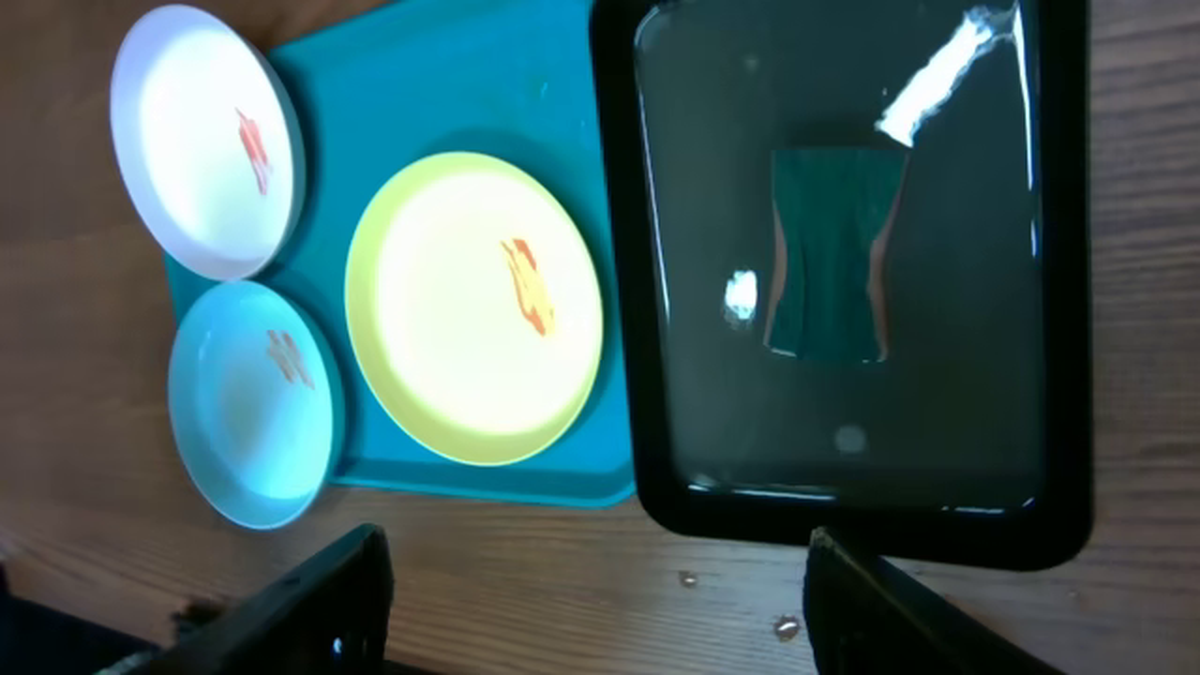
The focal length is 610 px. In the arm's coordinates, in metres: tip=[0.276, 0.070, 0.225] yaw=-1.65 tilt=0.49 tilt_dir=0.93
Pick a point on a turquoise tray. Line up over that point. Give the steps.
Turquoise tray: at (439, 75)
Going straight down, the gripper lands at: (782, 340)
Error right in the picture ≈ -0.213 m
Error up in the picture ≈ 0.142 m
Picture right, in the arm's axes = (cos(yaw), sin(yaw)) = (cos(-1.65), sin(-1.65)) = (-0.079, -0.997)
Picture up, in the arm's axes = (-sin(yaw), cos(yaw)) = (0.997, -0.079)
Move = error right × picture right + error up × picture up = -0.213 × (-0.079, -0.997) + 0.142 × (0.997, -0.079) = (0.158, 0.201) m
Target = tip + move = (0.276, 0.070) + (0.158, 0.201) = (0.434, 0.271) m
Length of the move = √(0.158² + 0.201²) = 0.256 m
Lined up before the move (within 0.02 m)? 0.256 ≥ 0.02, so no
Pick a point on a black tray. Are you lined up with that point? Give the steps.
Black tray: at (994, 512)
Going straight down, the gripper lands at: (782, 340)
Error right in the picture ≈ 0.094 m
Error up in the picture ≈ -0.076 m
Picture right, in the arm's axes = (cos(yaw), sin(yaw)) = (cos(-1.65), sin(-1.65)) = (-0.079, -0.997)
Picture up, in the arm's axes = (-sin(yaw), cos(yaw)) = (0.997, -0.079)
Move = error right × picture right + error up × picture up = 0.094 × (-0.079, -0.997) + (-0.076) × (0.997, -0.079) = (-0.083, -0.088) m
Target = tip + move = (0.276, 0.070) + (-0.083, -0.088) = (0.193, -0.018) m
Length of the move = √((-0.083)² + (-0.088)²) = 0.121 m
Lined up (within 0.02 m)? 0.121 ≥ 0.02, so no
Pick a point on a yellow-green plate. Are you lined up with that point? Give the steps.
Yellow-green plate: at (473, 289)
Going straight down, the gripper lands at: (782, 340)
Error right in the picture ≈ -0.189 m
Error up in the picture ≈ 0.013 m
Picture right, in the arm's axes = (cos(yaw), sin(yaw)) = (cos(-1.65), sin(-1.65)) = (-0.079, -0.997)
Picture up, in the arm's axes = (-sin(yaw), cos(yaw)) = (0.997, -0.079)
Move = error right × picture right + error up × picture up = -0.189 × (-0.079, -0.997) + 0.013 × (0.997, -0.079) = (0.028, 0.187) m
Target = tip + move = (0.276, 0.070) + (0.028, 0.187) = (0.304, 0.257) m
Length of the move = √(0.028² + 0.187²) = 0.189 m
Lined up (within 0.02 m)? 0.189 ≥ 0.02, so no
